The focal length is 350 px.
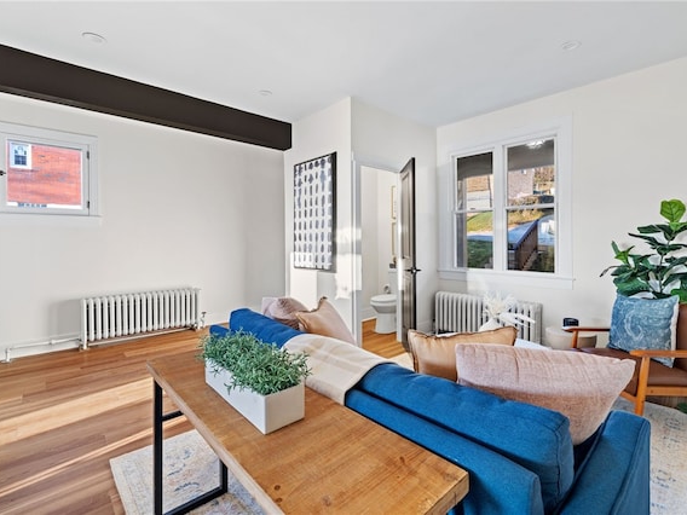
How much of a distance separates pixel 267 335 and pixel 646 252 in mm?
3289

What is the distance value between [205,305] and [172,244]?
35.8 inches

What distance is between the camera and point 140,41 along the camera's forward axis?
2596mm

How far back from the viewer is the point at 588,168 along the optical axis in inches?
126

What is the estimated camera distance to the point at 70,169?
387cm

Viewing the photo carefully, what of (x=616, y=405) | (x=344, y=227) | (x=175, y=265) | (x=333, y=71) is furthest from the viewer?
(x=175, y=265)

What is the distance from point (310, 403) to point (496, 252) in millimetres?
3452

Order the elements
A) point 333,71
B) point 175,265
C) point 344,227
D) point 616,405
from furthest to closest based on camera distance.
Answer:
point 175,265
point 344,227
point 333,71
point 616,405

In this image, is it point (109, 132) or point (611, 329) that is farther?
point (109, 132)

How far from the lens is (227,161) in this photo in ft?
16.1

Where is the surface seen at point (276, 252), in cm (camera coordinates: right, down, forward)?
(-102, -8, 538)

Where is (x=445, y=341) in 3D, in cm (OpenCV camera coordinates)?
(37, 30, 121)

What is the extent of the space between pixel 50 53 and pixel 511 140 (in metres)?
4.25

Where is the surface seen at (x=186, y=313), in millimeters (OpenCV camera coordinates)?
(-1963, 709, 4454)

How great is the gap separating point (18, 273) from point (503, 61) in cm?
498

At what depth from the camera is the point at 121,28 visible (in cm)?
244

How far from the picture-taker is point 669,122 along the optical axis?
277 cm

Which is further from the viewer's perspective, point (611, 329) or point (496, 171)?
point (496, 171)

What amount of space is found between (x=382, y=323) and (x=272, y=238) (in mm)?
2132

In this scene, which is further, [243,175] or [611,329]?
[243,175]

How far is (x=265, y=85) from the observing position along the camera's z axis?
10.8ft

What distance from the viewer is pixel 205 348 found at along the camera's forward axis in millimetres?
1220

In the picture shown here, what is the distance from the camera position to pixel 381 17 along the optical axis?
2264 millimetres
